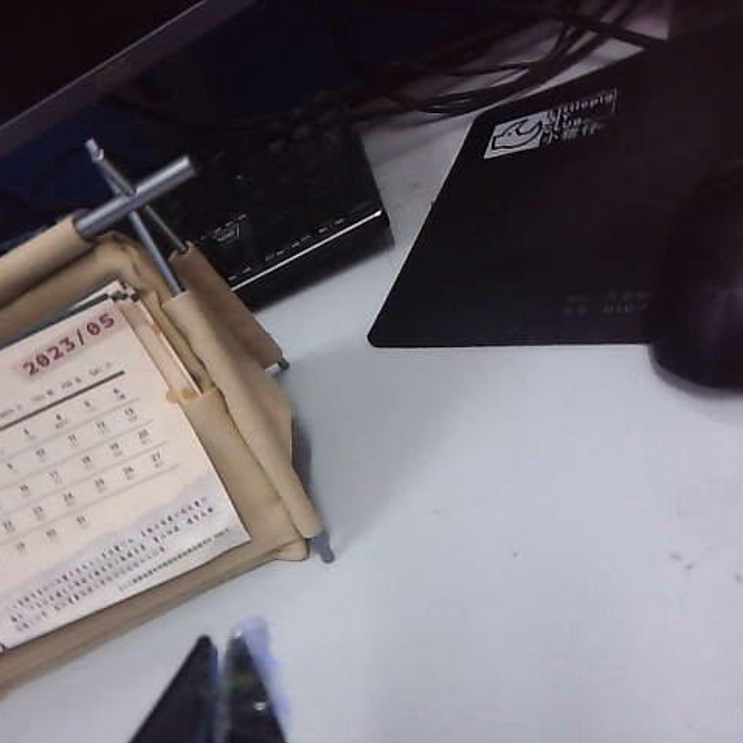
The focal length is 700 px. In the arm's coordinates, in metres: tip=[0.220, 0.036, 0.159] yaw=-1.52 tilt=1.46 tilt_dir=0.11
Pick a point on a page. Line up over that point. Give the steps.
Page: pixel (44, 497)
Spot straight below the gripper: below the image
Offset right in the image ≈ -0.138 m
Offset up in the image ≈ 0.131 m
Image right, in the arm's axes = (cos(yaw), sin(yaw)) = (cos(-1.52), sin(-1.52)) = (0.051, -0.999)
Image up, in the arm's axes = (-sin(yaw), cos(yaw)) = (0.999, 0.051)
Move = offset right × image right + offset up × image up = -0.138 × (0.051, -0.999) + 0.131 × (0.999, 0.051) = (0.124, 0.145) m
Goal = tip + move = (0.220, 0.036) + (0.124, 0.145) = (0.344, 0.181) m
Distance to move = √(0.124² + 0.145²) = 0.191 m
Lined up before the move (within 0.02 m)? 0.191 ≥ 0.02, so no
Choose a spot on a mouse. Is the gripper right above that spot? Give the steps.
Mouse: pixel (722, 295)
Spot straight below the gripper: below the image
Offset right in the image ≈ 0.114 m
Offset up in the image ≈ 0.155 m
Image right, in the arm's axes = (cos(yaw), sin(yaw)) = (cos(-1.52), sin(-1.52)) = (0.051, -0.999)
Image up, in the arm's axes = (-sin(yaw), cos(yaw)) = (0.999, 0.051)
Move = offset right × image right + offset up × image up = 0.114 × (0.051, -0.999) + 0.155 × (0.999, 0.051) = (0.161, -0.106) m
Goal = tip + move = (0.220, 0.036) + (0.161, -0.106) = (0.381, -0.070) m
Distance to move = √(0.161² + (-0.106)²) = 0.193 m
Lined up (within 0.02 m)? 0.193 ≥ 0.02, so no
